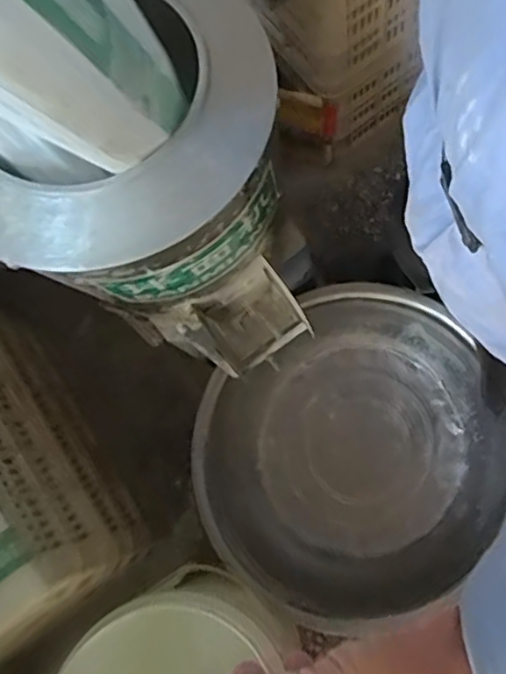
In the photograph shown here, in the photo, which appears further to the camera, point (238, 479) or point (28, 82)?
point (238, 479)

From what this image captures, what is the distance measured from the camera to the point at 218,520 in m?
1.084

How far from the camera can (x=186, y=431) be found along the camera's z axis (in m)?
1.333

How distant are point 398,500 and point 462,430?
0.616 feet

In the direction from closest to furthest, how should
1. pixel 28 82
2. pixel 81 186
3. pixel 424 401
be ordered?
1. pixel 28 82
2. pixel 81 186
3. pixel 424 401

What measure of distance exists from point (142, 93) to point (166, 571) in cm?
97.7

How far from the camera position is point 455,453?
116.3 centimetres

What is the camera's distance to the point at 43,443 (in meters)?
1.003

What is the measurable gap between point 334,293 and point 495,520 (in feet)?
1.526

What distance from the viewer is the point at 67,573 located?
0.857m

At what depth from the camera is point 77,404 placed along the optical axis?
1.232 metres

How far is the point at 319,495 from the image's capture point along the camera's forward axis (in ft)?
4.173

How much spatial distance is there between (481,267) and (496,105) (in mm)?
201

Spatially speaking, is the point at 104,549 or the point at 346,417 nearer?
the point at 104,549

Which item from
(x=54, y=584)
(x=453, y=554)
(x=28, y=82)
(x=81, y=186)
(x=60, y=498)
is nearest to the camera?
(x=28, y=82)

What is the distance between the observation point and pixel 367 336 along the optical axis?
121.9 centimetres

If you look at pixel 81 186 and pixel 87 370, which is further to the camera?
pixel 87 370

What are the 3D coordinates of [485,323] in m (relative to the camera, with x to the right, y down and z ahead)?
(0.182, -0.010, 0.469)

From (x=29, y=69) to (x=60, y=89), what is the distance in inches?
1.50

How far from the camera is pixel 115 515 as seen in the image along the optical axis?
1.093 metres

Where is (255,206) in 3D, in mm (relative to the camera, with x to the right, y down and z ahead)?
(7, -142, 675)

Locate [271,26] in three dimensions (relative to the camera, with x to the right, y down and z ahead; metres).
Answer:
(0.034, -0.524, 1.020)

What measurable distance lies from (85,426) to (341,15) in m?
0.836
